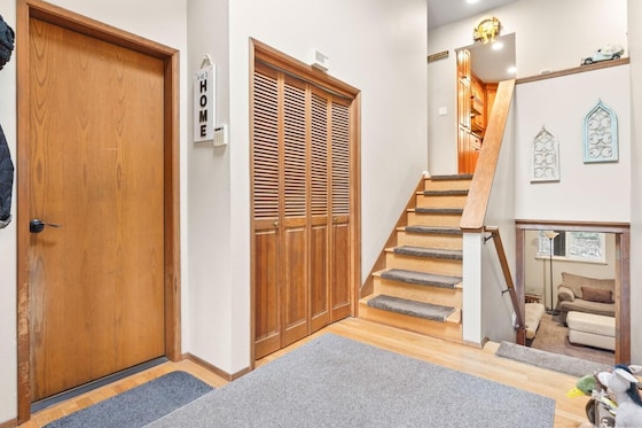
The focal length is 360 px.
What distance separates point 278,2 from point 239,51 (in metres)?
0.55

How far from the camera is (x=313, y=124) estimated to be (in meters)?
2.87

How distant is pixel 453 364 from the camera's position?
2358mm

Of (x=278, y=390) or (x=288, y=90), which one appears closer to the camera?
(x=278, y=390)

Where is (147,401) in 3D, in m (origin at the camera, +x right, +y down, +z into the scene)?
(-0.95, 1.02, 1.96)

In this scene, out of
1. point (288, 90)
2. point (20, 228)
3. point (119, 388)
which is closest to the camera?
point (20, 228)

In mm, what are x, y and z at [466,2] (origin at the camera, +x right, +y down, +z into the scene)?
(1969, -2869, 4786)

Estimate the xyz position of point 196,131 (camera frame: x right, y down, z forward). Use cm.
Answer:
(-82, -54, 230)

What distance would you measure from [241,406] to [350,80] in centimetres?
260

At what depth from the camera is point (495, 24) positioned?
490 centimetres

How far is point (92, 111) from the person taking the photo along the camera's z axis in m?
2.06

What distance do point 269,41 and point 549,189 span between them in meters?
3.22

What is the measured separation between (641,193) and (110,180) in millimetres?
3751

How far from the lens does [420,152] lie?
4.34 meters

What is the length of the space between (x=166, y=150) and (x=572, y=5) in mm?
5164

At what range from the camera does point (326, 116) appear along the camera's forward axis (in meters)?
3.00

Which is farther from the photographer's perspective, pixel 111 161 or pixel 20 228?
pixel 111 161

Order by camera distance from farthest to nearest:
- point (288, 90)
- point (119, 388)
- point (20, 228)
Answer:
point (288, 90), point (119, 388), point (20, 228)

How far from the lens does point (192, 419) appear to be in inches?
68.8

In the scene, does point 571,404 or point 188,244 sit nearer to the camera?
point 571,404

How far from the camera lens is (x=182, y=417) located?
1.76m

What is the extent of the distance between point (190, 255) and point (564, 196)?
365 cm

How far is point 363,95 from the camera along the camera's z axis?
10.8 ft
